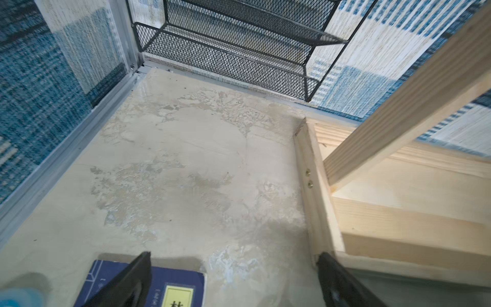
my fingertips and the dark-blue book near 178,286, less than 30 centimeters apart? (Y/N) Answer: Y.
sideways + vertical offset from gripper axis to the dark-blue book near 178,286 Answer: Left: 6.6 centimeters / down: 12.5 centimeters.
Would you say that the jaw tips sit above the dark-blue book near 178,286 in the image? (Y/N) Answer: Y.
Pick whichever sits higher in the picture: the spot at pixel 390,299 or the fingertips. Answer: The fingertips.
